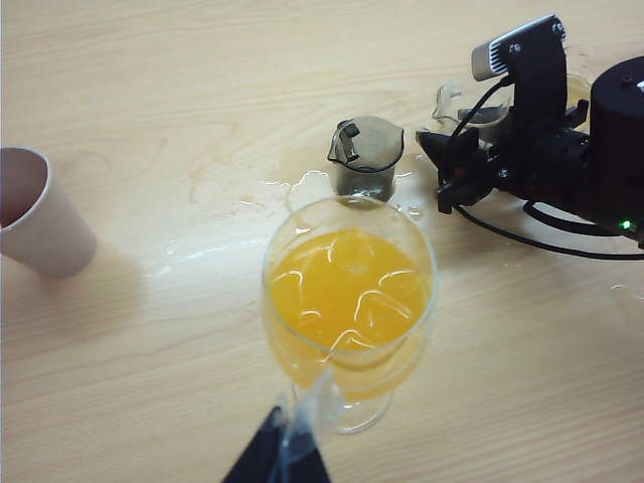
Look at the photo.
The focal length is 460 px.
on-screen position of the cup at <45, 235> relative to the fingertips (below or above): above
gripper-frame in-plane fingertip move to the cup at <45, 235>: left 199 mm; down 78 mm
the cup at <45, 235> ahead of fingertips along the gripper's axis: 227 mm
